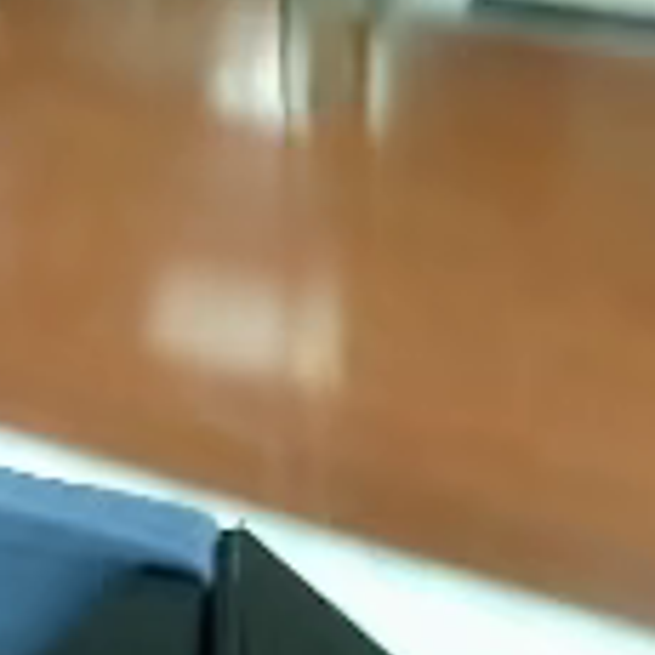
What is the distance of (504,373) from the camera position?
919 mm

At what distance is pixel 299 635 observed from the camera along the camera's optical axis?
6.12 inches

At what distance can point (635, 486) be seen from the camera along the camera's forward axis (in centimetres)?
84.9

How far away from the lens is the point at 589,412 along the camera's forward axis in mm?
894

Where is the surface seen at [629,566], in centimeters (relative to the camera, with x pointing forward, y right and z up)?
(80.6, 18.0, -14.3)

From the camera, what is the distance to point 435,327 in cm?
94.9

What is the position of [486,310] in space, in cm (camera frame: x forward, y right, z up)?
(96.2, 11.5, 1.2)

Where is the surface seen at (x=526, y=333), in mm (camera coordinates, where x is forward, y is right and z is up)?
(946, 141, -4)

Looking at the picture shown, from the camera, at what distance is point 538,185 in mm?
1066

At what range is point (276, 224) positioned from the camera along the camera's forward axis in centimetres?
102.5

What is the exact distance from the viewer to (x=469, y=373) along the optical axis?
0.918 meters

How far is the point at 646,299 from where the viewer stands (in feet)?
3.198
